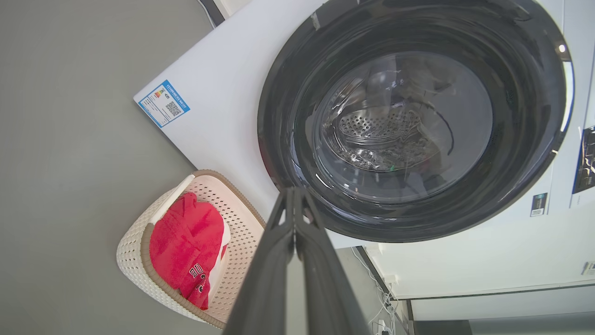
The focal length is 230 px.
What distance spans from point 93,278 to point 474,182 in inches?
26.40

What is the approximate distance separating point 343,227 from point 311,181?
0.131m

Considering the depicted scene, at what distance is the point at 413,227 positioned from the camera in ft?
1.540

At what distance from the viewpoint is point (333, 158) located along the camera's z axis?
472 millimetres

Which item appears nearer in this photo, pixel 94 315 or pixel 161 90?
pixel 94 315

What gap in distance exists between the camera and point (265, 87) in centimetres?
39.1

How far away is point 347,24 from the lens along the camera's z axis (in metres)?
0.306

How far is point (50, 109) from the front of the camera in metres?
0.366

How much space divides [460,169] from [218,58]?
1.577 feet

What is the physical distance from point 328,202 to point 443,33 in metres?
0.350

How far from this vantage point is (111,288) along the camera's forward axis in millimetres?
367

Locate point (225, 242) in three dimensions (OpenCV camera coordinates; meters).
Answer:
(-0.158, 0.190, 0.514)

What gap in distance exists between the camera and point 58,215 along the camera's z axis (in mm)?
337

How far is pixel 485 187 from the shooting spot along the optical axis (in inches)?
15.75

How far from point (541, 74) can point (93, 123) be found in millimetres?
721

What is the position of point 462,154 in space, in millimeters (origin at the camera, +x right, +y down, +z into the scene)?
(303, -6, 406)

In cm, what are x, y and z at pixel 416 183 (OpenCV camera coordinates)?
(25.3, 5.3, 47.2)

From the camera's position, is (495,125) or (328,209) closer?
(495,125)

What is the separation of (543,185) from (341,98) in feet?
1.363

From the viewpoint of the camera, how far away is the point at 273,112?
403mm

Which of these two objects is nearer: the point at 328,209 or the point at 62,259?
the point at 62,259
